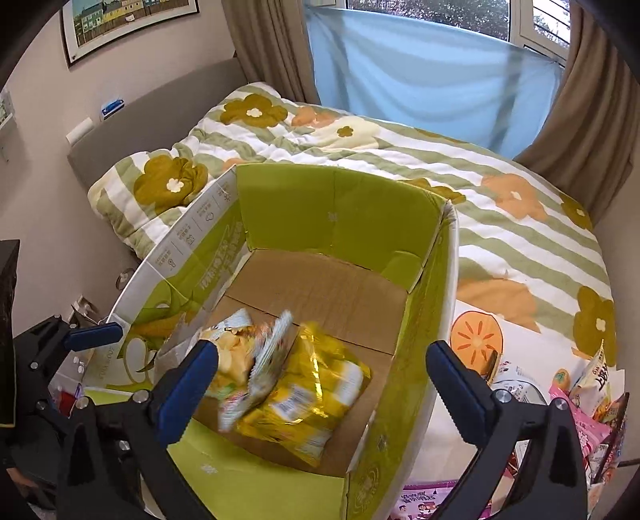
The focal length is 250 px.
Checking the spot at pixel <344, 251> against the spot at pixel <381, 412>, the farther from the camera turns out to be the spot at pixel <344, 251>.
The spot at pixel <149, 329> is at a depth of 19.3 cm.
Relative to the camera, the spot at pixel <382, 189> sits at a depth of 22.2 cm.
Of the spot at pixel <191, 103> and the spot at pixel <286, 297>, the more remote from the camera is the spot at pixel <191, 103>.
